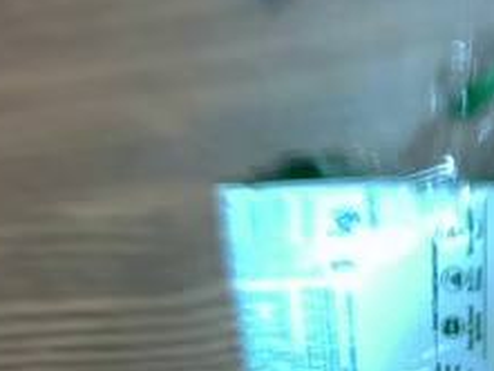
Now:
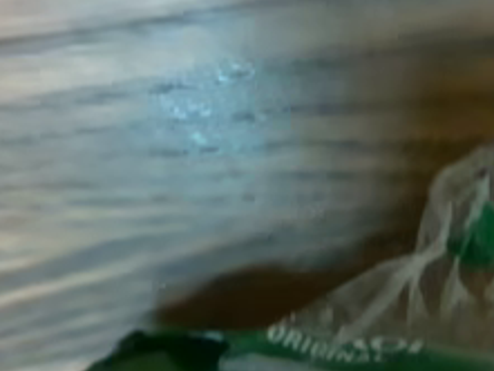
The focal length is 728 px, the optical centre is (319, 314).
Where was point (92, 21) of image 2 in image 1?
[294, 53]
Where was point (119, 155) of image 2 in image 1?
[304, 132]
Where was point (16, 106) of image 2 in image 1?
[245, 105]
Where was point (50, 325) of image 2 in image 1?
hidden
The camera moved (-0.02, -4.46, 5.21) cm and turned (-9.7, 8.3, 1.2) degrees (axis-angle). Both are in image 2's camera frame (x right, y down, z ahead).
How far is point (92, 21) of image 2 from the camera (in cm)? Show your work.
In image 1: (294, 53)
Lens distortion: small
With the camera's turn undone = (294, 53) rotated by (9.7, -8.3, -1.2) degrees = (173, -101)
Shift in y = -101 - 21 = -122 px
Pixels from centre = -101 - 314 = -415 px
Depth = (focal length * move down - pixels from centre * move ahead) / shift = (728 * (-4.46) - (-415) * 5.21) / (-122) = (-3246.88 - (-2162.15)) / (-122) = -1084.73 / (-122) = 8.9 cm
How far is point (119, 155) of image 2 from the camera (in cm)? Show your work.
In image 1: (304, 132)
Lens distortion: small
With the camera's turn undone = (304, 132) rotated by (9.7, -8.3, -1.2) degrees = (188, -9)
Shift in y = -9 - 155 = -164 px
Pixels from centre = -9 - 314 = -323 px
Depth = (focal length * move down - pixels from centre * move ahead) / shift = (728 * (-4.46) - (-323) * 5.21) / (-164) = (-3246.88 - (-1682.83)) / (-164) = -1564.05 / (-164) = 9.5 cm
